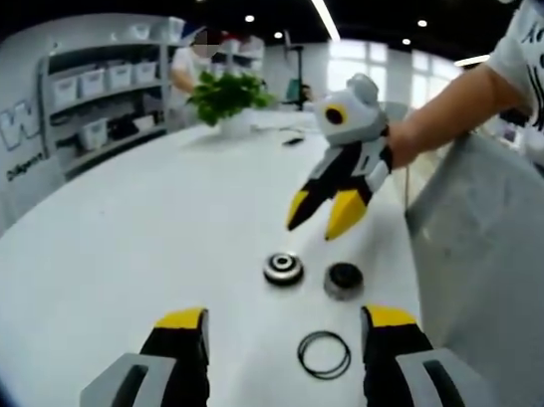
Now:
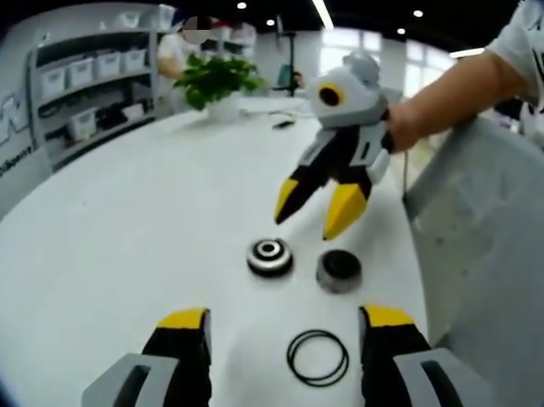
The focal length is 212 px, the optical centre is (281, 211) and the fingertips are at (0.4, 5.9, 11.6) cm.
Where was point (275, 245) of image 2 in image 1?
[288, 259]
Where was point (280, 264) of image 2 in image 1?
[292, 275]
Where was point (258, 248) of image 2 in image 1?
[273, 261]
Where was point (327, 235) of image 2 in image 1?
[328, 235]
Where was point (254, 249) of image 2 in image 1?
[270, 261]
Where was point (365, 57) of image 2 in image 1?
[366, 79]
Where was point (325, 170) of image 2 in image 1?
[332, 183]
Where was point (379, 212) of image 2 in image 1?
[382, 226]
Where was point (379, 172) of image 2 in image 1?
[377, 181]
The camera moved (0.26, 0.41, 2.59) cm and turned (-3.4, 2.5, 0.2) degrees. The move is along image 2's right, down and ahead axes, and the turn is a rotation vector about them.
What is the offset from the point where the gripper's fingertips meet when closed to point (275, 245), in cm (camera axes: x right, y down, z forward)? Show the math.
Same point in image 1: (288, 259)
Lens distortion: small
With the camera's turn undone = (288, 259) rotated by (3.4, -2.5, -0.2) degrees = (279, 246)
Shift in x = 279 - 275 = 4 px, too small to triangulate
Depth: about 20.0 cm
Right of the camera = (x - centre x) * depth / focal length = (275 - 281) * 20.0 / 212 = -0.6 cm
Down from the camera = (y - centre y) * depth / focal length = (245 - 211) * 20.0 / 212 = 3.2 cm
Offset = (right, down, depth) - fingertips = (-0.6, 3.2, 20.0) - (0.4, 5.9, 11.6) = (-1.0, -2.7, 8.4) cm
Is that point where the fingertips would close? no
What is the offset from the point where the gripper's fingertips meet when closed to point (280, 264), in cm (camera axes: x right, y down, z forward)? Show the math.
Same point in image 1: (292, 275)
Lens distortion: small
With the camera's turn undone = (292, 275) rotated by (3.4, -2.5, -0.2) degrees = (283, 261)
Shift in x = 283 - 280 = 3 px, too small to triangulate
Depth: about 18.5 cm
Right of the camera = (x - centre x) * depth / focal length = (280 - 281) * 18.5 / 212 = -0.1 cm
Down from the camera = (y - centre y) * depth / focal length = (264 - 211) * 18.5 / 212 = 4.6 cm
Offset = (right, down, depth) - fingertips = (-0.1, 4.6, 18.5) - (0.4, 5.9, 11.6) = (-0.5, -1.3, 6.9) cm
Is that point where the fingertips would close? no
